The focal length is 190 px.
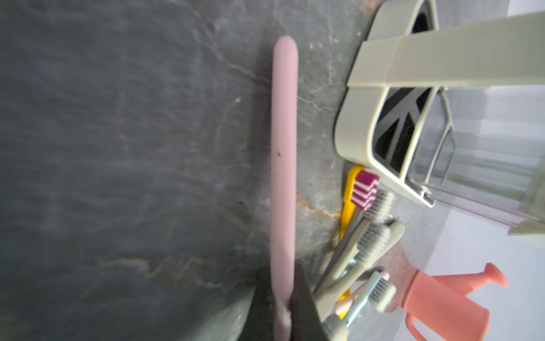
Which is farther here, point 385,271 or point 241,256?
point 385,271

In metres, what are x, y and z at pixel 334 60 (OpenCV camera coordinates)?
(0.025, -0.042, 0.079)

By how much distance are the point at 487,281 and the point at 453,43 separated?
0.559m

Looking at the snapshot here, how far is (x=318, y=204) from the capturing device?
3.99 inches

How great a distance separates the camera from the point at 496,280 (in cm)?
38.5

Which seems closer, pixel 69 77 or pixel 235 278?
pixel 69 77

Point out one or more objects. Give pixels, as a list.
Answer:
- slim pale-pink plastic toothbrush [283, 133]

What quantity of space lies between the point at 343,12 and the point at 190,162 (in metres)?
0.079

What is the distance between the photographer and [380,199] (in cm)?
11.3

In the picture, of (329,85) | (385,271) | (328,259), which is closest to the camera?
(329,85)

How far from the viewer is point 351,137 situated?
0.088 meters

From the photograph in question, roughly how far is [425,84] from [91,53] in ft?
0.326

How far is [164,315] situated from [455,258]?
758 mm

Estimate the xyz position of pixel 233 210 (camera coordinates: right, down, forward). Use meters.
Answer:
(-0.015, 0.014, 0.068)

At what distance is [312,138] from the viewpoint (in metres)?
0.085

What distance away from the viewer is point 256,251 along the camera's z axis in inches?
3.23

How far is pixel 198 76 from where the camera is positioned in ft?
0.164

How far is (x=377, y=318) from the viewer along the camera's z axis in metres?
0.293
